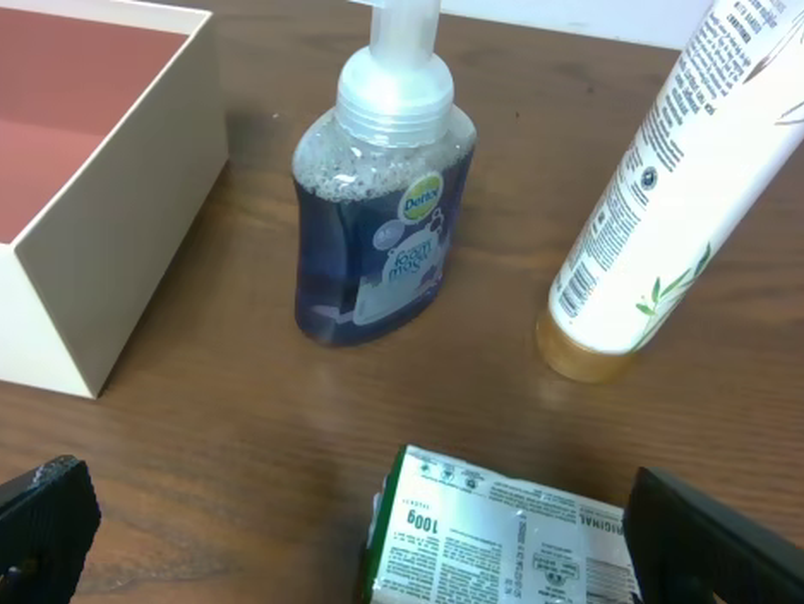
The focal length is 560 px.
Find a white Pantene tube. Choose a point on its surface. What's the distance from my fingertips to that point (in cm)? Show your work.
Where the fingertips would meet: at (350, 511), depth ≈ 9.5 cm
White Pantene tube: at (774, 54), depth ≈ 14.8 cm
Ahead = object depth − fingertip depth = 14.8 − 9.5 = 5.3 cm
Right of the fingertips ≈ 11.4 cm
Down from the fingertips ≈ -10.3 cm
Distance = √(ahead² + right² + down²) = √(5.3² + 11.4² + (-10.3)²) = 16.3 cm
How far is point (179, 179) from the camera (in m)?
0.290
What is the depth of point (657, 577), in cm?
8.4
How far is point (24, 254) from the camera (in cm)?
17.8
